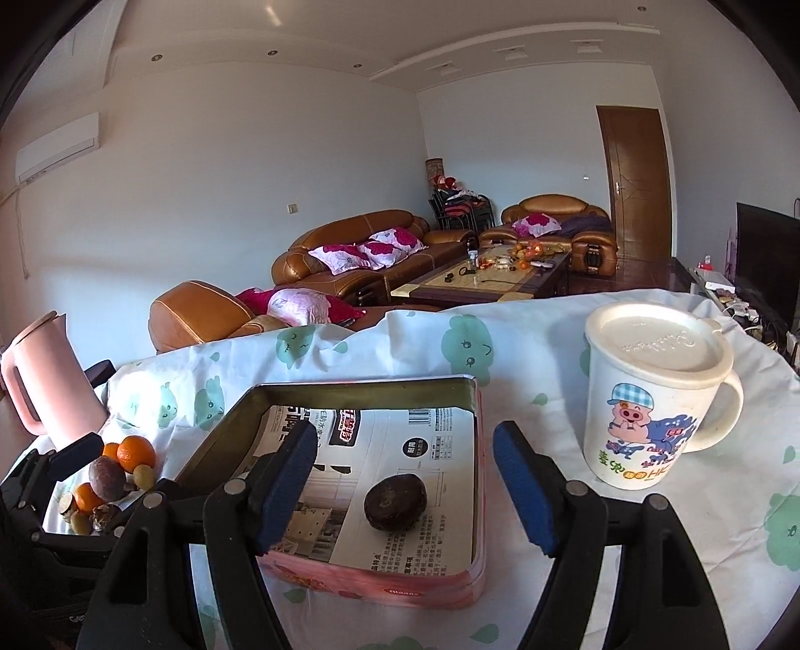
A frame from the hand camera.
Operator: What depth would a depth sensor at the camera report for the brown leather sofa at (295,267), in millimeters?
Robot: 2404 mm.
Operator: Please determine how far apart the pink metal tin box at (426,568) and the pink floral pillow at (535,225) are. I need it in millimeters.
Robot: 3511 mm.
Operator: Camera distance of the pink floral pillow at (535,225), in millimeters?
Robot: 2993 mm.
